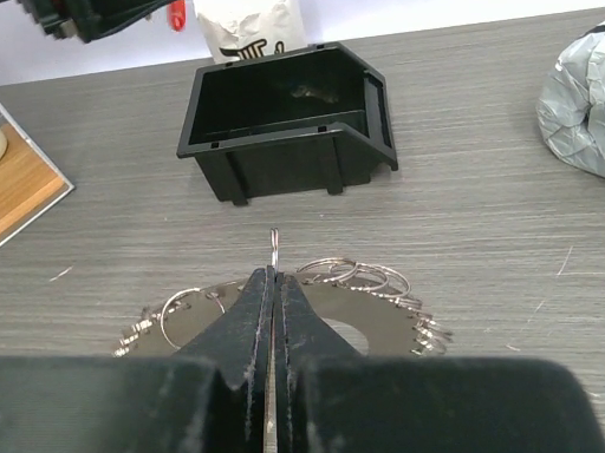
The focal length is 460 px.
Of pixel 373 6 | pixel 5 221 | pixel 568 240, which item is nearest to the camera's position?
pixel 568 240

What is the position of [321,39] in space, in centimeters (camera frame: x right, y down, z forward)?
(2.4, -23.6, 58.4)

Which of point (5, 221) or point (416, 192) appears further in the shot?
point (5, 221)

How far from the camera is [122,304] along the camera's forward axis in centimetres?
39.7

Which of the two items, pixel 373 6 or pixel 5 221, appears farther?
pixel 373 6

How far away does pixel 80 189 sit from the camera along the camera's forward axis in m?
0.499

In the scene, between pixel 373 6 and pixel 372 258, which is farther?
pixel 373 6

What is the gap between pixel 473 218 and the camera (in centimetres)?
38.0

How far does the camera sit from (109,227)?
0.456 m

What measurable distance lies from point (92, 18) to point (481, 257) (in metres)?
0.313

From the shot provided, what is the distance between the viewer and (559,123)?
1.225 feet

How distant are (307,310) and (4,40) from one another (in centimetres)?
72.9

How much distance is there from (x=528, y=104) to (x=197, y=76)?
1.032ft

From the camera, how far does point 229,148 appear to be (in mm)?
373

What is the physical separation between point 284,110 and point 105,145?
220 mm

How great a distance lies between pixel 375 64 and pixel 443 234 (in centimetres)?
24.3

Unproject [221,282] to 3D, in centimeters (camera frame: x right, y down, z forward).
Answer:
(-6.9, 4.8, 39.0)

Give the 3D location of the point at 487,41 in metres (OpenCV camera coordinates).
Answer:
(0.200, -0.200, 0.509)

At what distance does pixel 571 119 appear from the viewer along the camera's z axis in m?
0.362

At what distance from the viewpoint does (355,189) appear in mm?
422

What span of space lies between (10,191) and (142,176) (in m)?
0.157

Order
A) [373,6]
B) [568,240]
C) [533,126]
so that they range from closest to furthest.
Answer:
[568,240], [533,126], [373,6]

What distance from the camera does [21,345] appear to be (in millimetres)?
392
